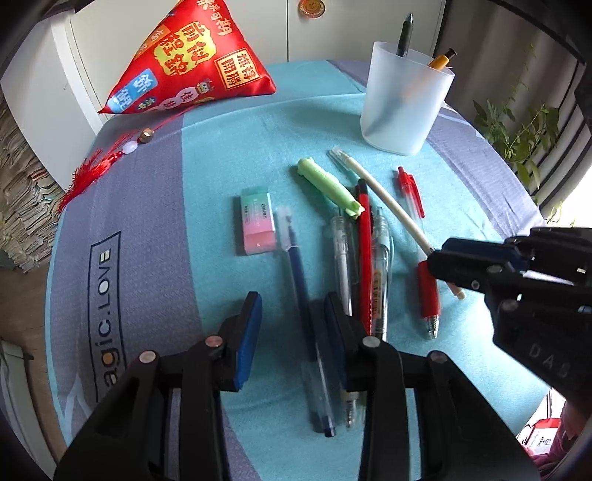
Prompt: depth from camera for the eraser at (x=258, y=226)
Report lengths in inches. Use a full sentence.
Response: The distance between the lens and the eraser at (x=258, y=226) is 5.4 in.

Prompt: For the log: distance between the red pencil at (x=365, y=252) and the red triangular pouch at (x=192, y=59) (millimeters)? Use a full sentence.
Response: The Euclidean distance from the red pencil at (x=365, y=252) to the red triangular pouch at (x=192, y=59) measures 247 mm.

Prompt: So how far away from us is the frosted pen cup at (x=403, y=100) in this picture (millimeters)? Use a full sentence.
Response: The z-distance from the camera to the frosted pen cup at (x=403, y=100) is 142 mm.

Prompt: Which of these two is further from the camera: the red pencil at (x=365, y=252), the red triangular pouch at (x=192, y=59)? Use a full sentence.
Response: From the camera's viewpoint, the farther of the red pencil at (x=365, y=252) and the red triangular pouch at (x=192, y=59) is the red triangular pouch.

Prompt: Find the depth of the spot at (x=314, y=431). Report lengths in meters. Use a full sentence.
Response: Along the camera's viewing axis, the spot at (x=314, y=431) is 0.089 m out.

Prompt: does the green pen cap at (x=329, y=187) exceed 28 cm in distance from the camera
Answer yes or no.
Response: No

